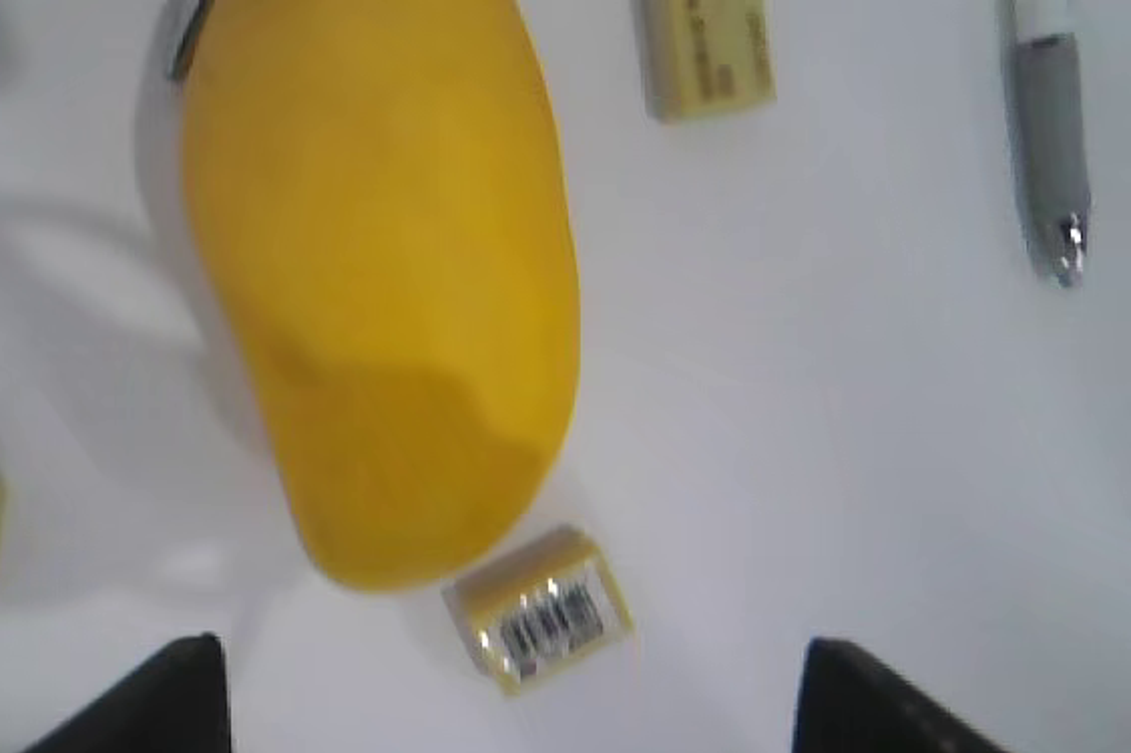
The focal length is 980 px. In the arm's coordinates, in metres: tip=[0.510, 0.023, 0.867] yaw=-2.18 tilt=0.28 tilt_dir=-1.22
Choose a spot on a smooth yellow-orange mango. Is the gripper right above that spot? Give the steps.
Smooth yellow-orange mango: at (378, 211)
Where the gripper would land: (451, 577)
Error right in the image ≈ -0.013 m
Error up in the image ≈ 0.063 m
Image right, in the arm's axes = (cos(yaw), sin(yaw)) = (cos(-2.18), sin(-2.18)) = (-0.572, -0.820)
Image up, in the arm's axes = (-sin(yaw), cos(yaw)) = (0.820, -0.572)
Move = error right × image right + error up × image up = -0.013 × (-0.572, -0.820) + 0.063 × (0.820, -0.572) = (0.059, -0.025) m
New position = tip + move = (0.510, 0.023) + (0.059, -0.025) = (0.569, -0.002) m
Distance to move = √(0.059² + (-0.025)²) = 0.064 m
Lined up (within 0.02 m)? 0.064 ≥ 0.02, so no
